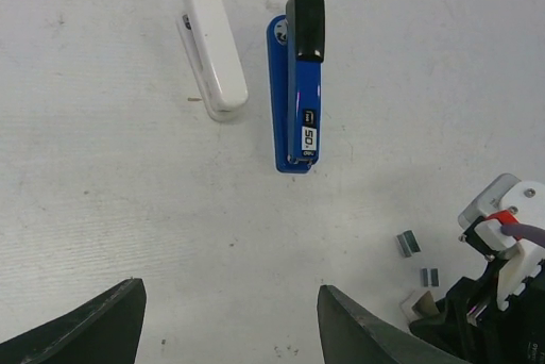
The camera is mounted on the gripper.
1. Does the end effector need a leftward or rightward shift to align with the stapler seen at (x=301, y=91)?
right
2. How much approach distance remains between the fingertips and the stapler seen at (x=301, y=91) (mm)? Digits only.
236
